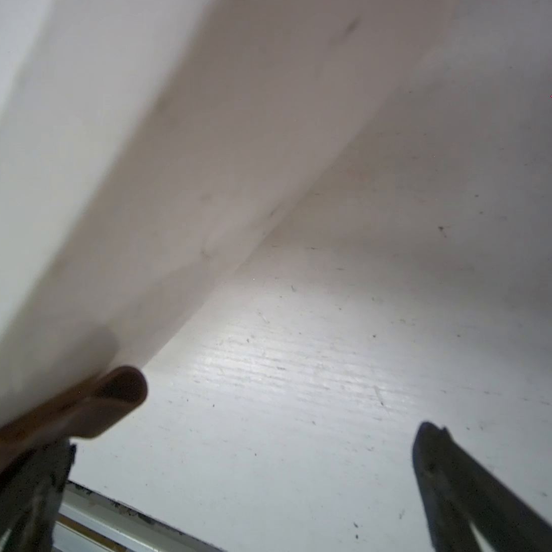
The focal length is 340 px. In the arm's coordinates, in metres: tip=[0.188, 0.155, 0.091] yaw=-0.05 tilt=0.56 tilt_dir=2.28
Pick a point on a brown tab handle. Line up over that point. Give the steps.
Brown tab handle: pixel (61, 415)
Where the gripper would land: (306, 344)
Offset right in the picture ≈ -0.036 m
Offset up in the picture ≈ 0.012 m (as if seen from straight overhead; perspective puts the point's pixel below the landing spot)
Picture right, in the arm's axes = (cos(yaw), sin(yaw)) = (cos(-0.05), sin(-0.05)) = (0.999, -0.050)
Picture up, in the arm's axes = (-sin(yaw), cos(yaw)) = (0.050, 0.999)
Move = offset right × picture right + offset up × picture up = -0.036 × (0.999, -0.050) + 0.012 × (0.050, 0.999) = (-0.035, 0.014) m
Target = tip + move = (0.188, 0.155) + (-0.035, 0.014) = (0.153, 0.169) m
Distance to move = √((-0.035)² + 0.014²) = 0.038 m
Lined up to begin with (within 0.02 m)? 0.038 ≥ 0.02, so no
